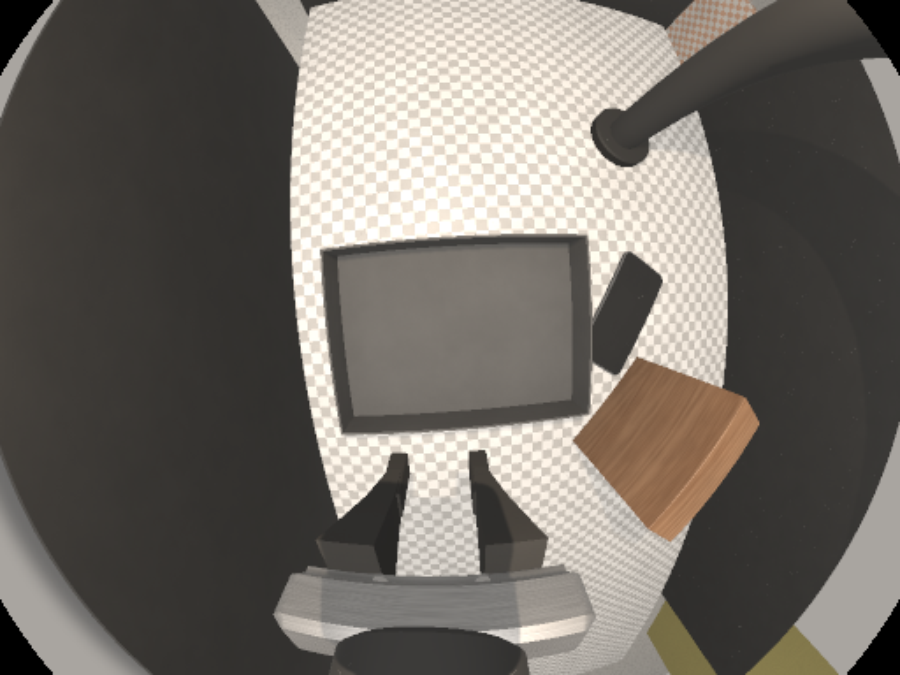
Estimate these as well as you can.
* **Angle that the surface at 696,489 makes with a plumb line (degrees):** 89°
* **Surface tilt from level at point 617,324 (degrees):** 0°
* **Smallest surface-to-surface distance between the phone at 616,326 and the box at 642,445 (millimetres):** 12 millimeters
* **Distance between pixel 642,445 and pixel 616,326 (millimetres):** 162 millimeters
